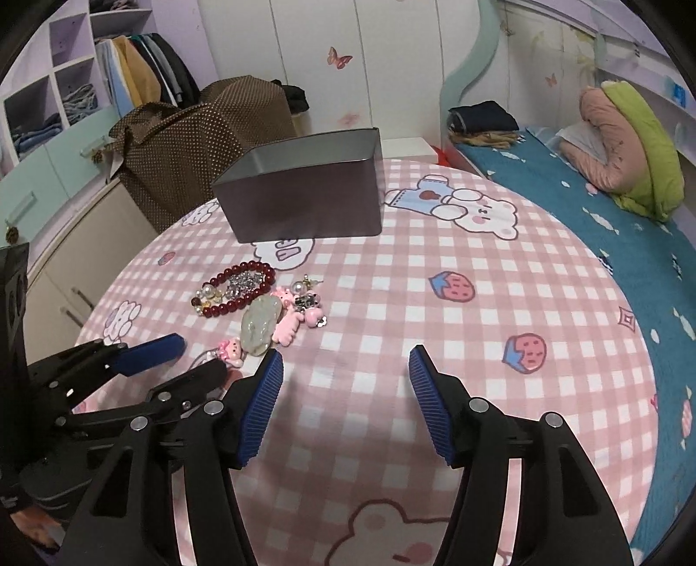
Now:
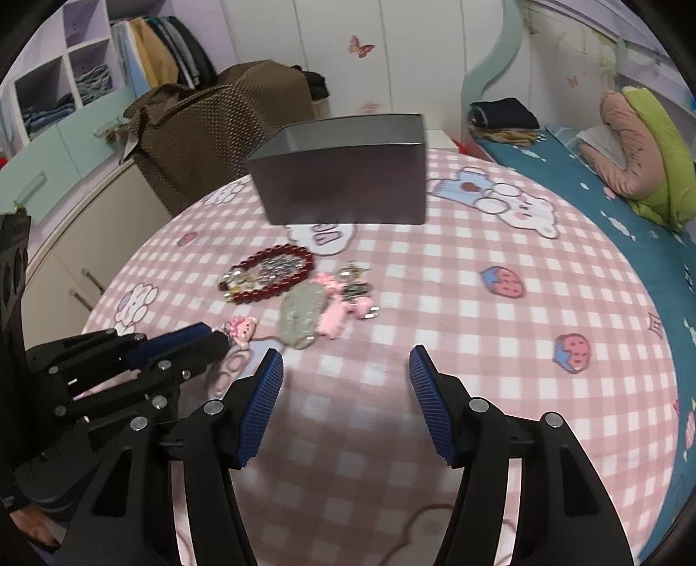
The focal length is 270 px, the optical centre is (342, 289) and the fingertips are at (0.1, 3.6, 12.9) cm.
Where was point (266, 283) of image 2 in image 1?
[232, 297]
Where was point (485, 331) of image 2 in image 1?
[431, 335]
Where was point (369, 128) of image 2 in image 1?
[328, 146]
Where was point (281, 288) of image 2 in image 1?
[244, 302]
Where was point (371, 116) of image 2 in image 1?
[331, 133]
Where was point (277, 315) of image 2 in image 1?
[240, 326]
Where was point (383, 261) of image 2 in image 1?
[336, 272]
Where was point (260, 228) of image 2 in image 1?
[230, 246]
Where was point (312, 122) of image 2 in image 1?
[278, 143]
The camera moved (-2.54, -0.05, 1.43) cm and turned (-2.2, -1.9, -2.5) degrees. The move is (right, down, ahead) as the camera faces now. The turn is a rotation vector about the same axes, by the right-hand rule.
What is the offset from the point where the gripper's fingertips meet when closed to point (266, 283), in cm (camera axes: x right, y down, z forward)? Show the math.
Same point in image 1: (232, 297)
Lens distortion: too large to triangulate
Estimated depth ≈ 19.1 cm
Right of the camera ≈ -5.6 cm
Down from the camera ≈ -0.5 cm
Offset = (right, down, depth) - fingertips = (-5.6, -0.5, 19.1) - (0.1, 3.6, 12.9) = (-5.7, -4.1, 6.2) cm
Would closing now pinch that exact spot? no
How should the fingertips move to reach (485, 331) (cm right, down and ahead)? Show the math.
Same point in image 1: (431, 335)
Lens distortion: too large to triangulate
Estimated depth ≈ 13.7 cm
Right of the camera ≈ 8.2 cm
Down from the camera ≈ 2.4 cm
Offset = (right, down, depth) - fingertips = (8.2, 2.4, 13.7) - (0.1, 3.6, 12.9) = (8.1, -1.2, 0.8) cm
Would closing now pinch that exact spot? no
